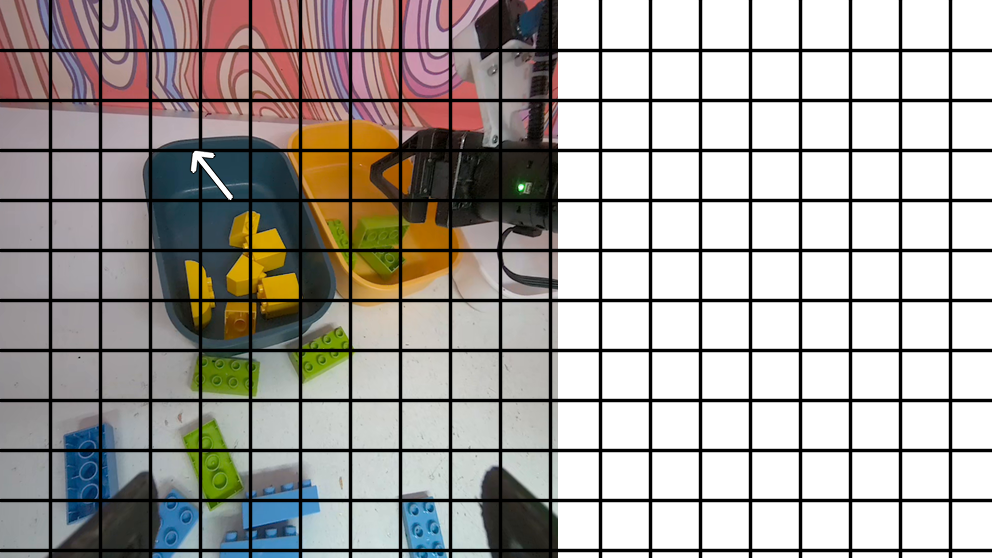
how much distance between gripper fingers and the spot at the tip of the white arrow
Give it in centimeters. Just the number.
40.6
